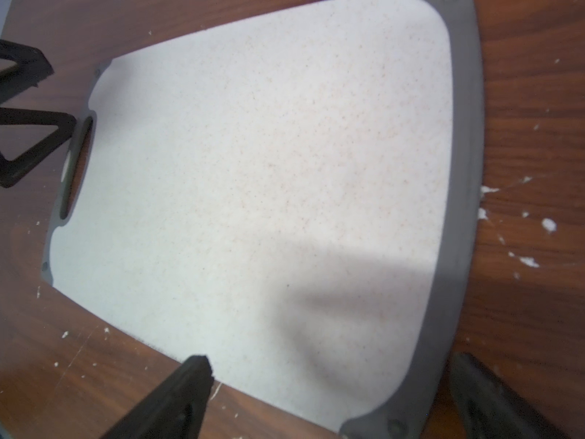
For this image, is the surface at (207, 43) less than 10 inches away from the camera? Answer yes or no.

Yes

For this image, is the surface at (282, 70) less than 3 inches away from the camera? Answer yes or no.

No

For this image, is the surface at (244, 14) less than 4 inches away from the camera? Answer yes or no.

No

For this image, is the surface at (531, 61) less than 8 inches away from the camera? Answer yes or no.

Yes

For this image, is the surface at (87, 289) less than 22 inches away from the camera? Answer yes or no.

Yes

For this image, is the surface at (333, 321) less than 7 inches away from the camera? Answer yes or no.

Yes

